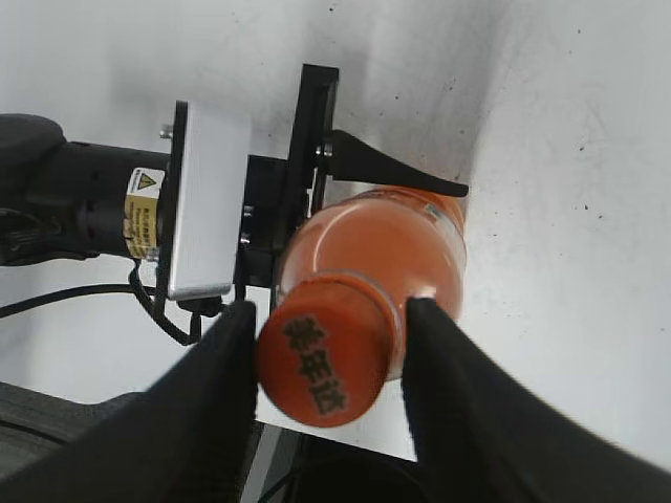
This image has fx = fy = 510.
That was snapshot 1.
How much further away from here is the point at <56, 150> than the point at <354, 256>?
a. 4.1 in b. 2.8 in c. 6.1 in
a
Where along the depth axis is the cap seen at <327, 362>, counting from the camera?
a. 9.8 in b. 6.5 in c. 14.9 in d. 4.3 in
d
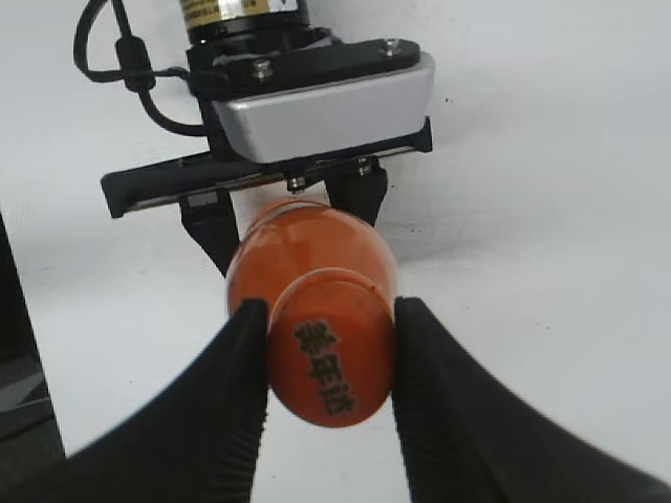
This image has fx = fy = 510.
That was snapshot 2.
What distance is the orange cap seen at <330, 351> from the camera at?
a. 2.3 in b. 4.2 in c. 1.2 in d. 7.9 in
b
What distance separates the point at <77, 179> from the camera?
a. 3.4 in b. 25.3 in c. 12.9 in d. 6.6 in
c
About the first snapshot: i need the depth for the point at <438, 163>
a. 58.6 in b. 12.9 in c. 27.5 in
b
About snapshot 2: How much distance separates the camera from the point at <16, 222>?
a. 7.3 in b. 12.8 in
b
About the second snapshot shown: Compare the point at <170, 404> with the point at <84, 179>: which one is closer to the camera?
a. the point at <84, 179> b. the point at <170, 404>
b
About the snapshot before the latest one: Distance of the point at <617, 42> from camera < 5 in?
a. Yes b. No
b
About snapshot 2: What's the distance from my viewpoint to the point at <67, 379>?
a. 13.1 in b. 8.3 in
a
